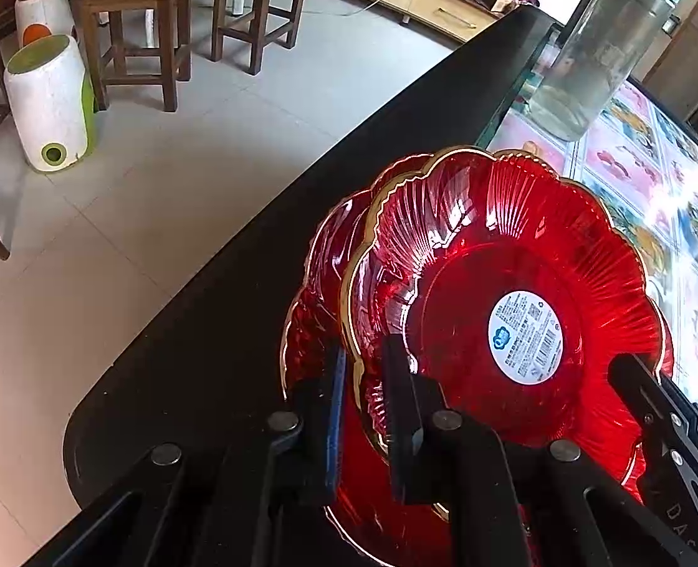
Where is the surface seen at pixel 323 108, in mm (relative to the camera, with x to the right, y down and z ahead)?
(-102, -656, 1338)

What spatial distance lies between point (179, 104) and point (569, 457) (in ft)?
4.840

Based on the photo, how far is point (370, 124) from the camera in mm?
243

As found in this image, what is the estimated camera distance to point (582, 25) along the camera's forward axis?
0.738 ft

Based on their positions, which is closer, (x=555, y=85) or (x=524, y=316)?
(x=524, y=316)

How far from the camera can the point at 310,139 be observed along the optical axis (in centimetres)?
124.2

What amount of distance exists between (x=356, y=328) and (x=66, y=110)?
124.2 cm

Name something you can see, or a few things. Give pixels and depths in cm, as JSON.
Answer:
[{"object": "red scalloped plate", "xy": [506, 243], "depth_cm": 17.1}]

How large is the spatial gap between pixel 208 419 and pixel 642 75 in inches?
102.22

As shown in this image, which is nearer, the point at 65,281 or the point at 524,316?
the point at 524,316

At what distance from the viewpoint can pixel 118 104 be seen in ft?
3.728

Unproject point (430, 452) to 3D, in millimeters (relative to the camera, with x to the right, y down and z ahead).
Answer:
(17, 37, 77)

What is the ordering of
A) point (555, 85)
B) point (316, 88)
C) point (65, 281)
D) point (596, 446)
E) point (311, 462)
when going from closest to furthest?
1. point (311, 462)
2. point (596, 446)
3. point (555, 85)
4. point (65, 281)
5. point (316, 88)

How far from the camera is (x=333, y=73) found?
4.795ft

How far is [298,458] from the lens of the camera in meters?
0.075

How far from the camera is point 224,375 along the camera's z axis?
5.87 inches

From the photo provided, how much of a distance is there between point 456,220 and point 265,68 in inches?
60.72

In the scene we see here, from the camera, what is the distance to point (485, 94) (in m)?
0.297
